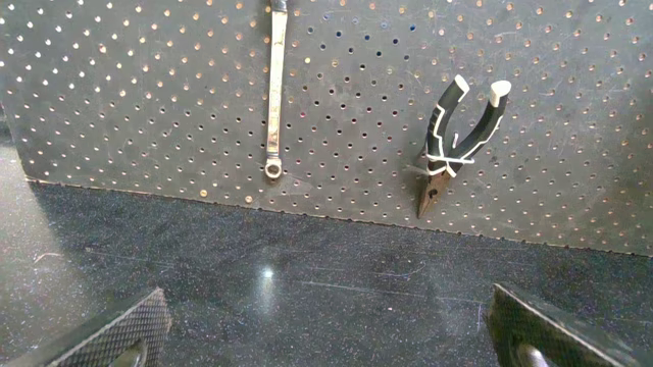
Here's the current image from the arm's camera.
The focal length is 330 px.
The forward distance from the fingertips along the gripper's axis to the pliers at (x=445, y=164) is 22.7cm.
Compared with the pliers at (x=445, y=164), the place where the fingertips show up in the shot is lower.
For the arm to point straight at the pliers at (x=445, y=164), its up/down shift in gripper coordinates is 5.0cm down.
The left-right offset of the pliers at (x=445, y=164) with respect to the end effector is 10.6cm right.
